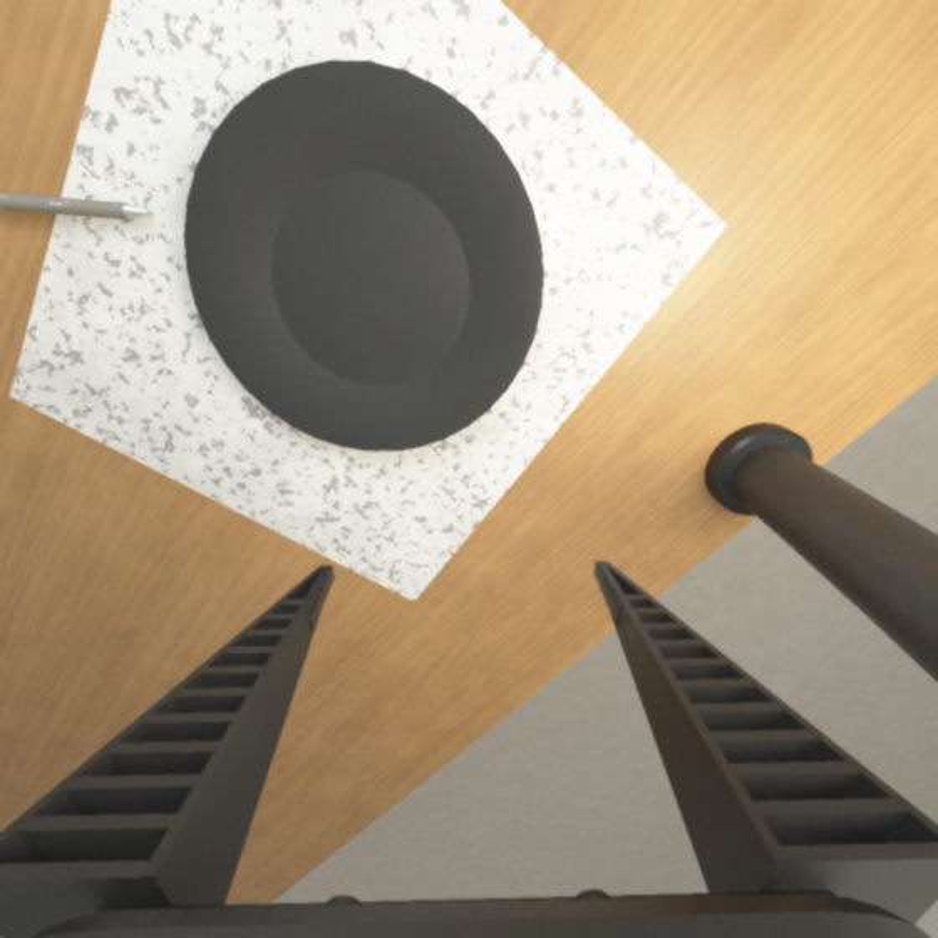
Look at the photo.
The gap from the gripper tips to the plate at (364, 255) is around 27.8 cm.
With respect to the fingers, the spot at (528, 20) is located on the right.
In the pointing direction, the distance still to close between the jaws and the pen is 24.0 cm.
In the wrist view, the vertical jog that puts the tool tip in line with the pen is 13.4 cm up.
The distance separating the spot at (635, 469) from the fingertips is 31.4 cm.
Compared with the jaws, the pen is off to the left.
